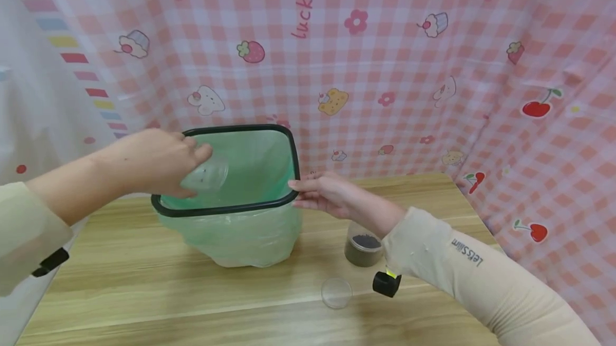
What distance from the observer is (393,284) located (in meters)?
0.303

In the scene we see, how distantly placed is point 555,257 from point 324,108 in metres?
0.554

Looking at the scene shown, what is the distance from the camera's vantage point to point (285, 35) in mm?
449

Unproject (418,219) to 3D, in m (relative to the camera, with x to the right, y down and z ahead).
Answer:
(0.125, 0.058, 0.293)

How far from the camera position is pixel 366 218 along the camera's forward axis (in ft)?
1.094

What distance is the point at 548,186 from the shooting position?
0.507m

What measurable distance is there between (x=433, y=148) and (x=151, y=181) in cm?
66.6

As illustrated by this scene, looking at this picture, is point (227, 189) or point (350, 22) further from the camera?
point (227, 189)

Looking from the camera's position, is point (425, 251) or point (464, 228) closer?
point (425, 251)

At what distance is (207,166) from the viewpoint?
0.527 meters

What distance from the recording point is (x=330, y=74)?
0.516 metres

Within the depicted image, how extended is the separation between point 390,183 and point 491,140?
279mm

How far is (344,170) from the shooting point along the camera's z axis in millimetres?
751

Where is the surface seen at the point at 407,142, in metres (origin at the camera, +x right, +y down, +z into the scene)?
(0.257, -0.088, 0.676)

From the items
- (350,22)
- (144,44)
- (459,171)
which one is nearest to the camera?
(144,44)

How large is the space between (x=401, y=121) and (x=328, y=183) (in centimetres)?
35.6

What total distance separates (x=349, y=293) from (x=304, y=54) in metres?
0.522

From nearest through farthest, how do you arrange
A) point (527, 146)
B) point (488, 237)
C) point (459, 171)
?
point (527, 146), point (488, 237), point (459, 171)

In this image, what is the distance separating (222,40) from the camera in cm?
44.9

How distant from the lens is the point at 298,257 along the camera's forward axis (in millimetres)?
599

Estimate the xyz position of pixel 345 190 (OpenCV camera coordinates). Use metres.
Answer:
(0.050, 0.026, 0.346)

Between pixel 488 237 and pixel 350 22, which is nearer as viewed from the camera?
pixel 350 22

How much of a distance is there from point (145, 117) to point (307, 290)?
482 mm
